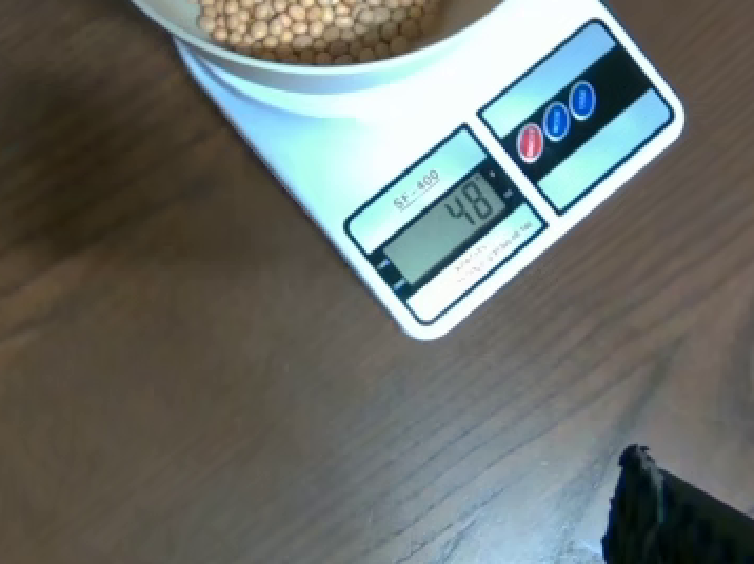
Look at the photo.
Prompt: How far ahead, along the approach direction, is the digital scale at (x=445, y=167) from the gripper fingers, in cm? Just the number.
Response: 20.3

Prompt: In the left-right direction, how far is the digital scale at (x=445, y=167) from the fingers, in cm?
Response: right: 6.3

